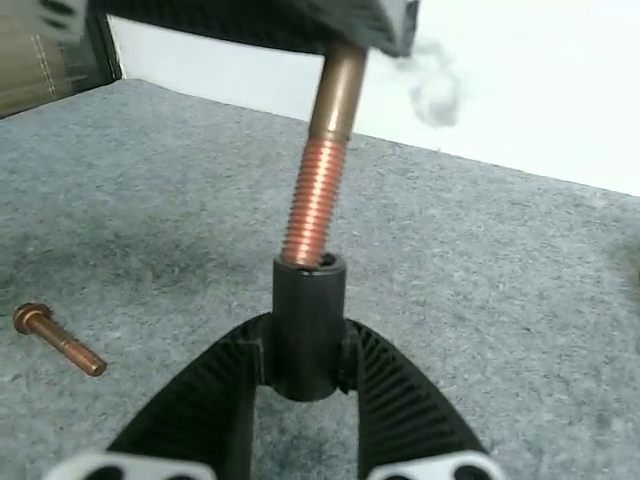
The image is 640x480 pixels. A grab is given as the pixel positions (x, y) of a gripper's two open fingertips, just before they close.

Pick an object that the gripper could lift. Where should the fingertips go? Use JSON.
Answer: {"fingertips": [[34, 362], [85, 323]]}

